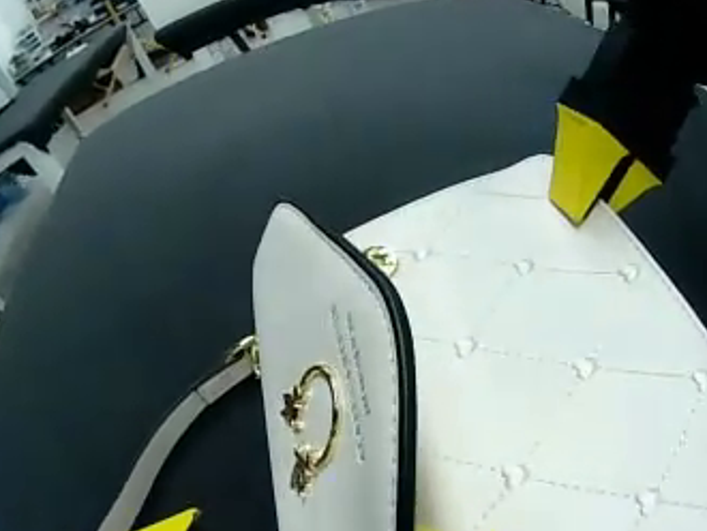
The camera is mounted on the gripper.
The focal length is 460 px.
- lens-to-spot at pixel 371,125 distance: 14.3 inches.
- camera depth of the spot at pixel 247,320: 9.6 inches.
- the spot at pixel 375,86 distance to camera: 16.5 inches.
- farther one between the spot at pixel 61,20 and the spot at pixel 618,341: The spot at pixel 61,20.
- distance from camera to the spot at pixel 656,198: 9.5 inches.
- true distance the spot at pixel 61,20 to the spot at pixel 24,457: 203.5 inches.
